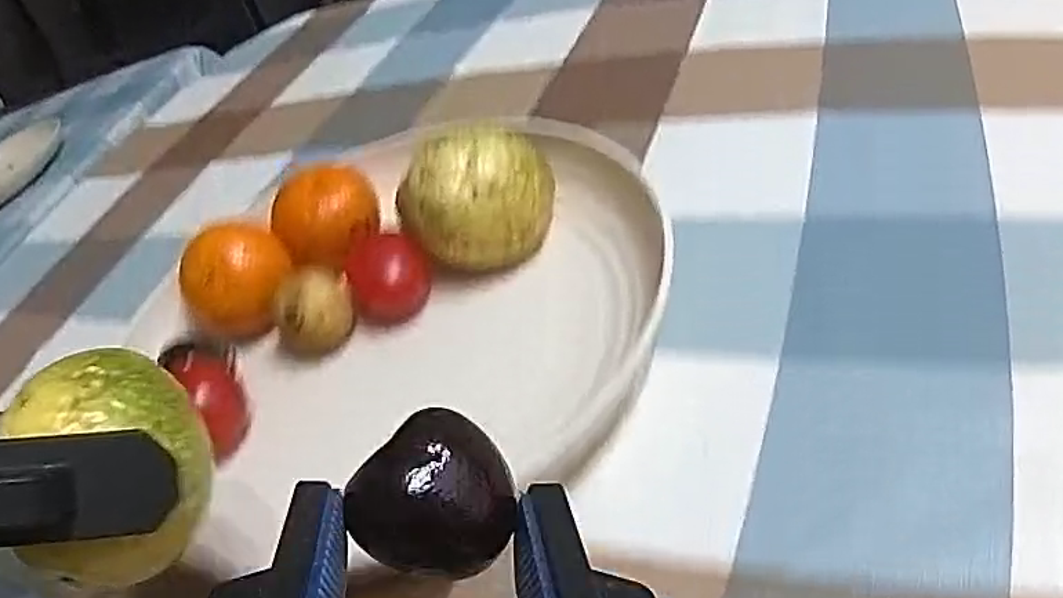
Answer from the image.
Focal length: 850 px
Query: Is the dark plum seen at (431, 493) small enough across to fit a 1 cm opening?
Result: No.
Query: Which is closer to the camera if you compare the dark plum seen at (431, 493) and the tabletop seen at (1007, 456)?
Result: The dark plum.
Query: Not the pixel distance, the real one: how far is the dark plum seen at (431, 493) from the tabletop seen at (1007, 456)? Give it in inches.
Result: 5.8 in.
